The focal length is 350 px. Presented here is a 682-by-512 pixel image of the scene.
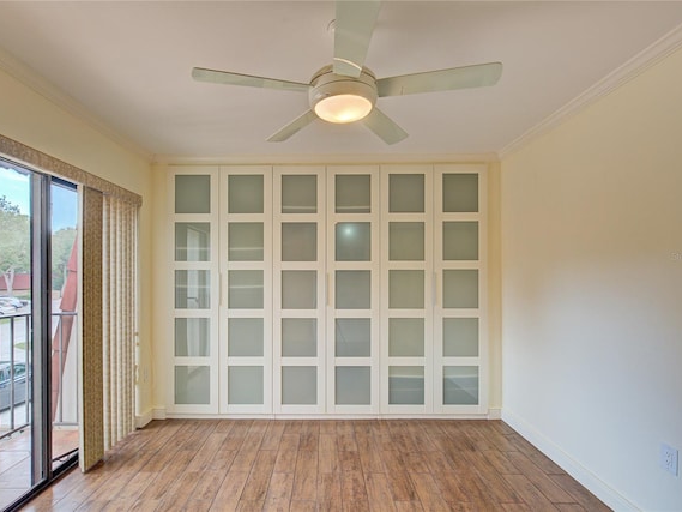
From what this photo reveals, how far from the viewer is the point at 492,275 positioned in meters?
3.51

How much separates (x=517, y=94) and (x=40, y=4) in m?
2.55

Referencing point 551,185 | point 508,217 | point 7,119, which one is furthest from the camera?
point 508,217

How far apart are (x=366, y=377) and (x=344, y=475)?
3.51 ft

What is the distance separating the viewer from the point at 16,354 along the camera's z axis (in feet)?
7.63

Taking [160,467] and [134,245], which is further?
[134,245]

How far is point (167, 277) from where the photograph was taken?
3.42m

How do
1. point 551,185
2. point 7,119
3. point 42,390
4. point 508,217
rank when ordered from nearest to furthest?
point 7,119, point 42,390, point 551,185, point 508,217

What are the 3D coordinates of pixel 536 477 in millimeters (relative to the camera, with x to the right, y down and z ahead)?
(1363, 1551, 2507)

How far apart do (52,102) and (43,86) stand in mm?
122

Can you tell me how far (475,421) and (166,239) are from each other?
3.49 metres

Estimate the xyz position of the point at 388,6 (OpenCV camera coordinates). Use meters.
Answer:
(0.20, -1.06, 1.50)

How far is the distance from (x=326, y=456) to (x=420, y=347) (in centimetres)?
133

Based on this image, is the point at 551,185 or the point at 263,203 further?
the point at 263,203

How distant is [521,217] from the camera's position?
3143mm

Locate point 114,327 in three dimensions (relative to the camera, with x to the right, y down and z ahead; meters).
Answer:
(-1.80, 0.57, 2.75)

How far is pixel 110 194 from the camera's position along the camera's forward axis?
107 inches

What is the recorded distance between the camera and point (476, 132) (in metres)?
2.94

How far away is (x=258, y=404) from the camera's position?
3428 millimetres

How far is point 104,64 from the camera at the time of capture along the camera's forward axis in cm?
189

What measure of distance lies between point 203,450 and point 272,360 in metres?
0.93

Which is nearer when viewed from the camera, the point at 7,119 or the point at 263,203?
the point at 7,119

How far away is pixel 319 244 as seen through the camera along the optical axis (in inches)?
136
